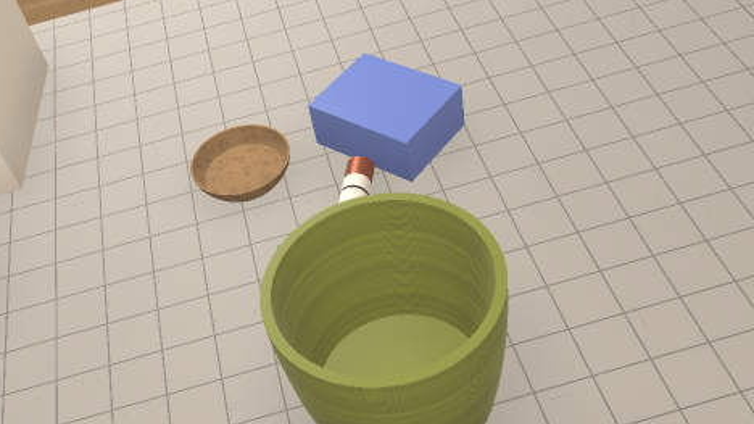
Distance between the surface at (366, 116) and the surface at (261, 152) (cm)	7
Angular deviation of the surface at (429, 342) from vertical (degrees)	90
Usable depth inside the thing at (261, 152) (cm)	1
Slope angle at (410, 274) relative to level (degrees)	84
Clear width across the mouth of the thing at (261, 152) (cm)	5
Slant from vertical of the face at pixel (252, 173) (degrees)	90
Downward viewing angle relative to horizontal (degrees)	46
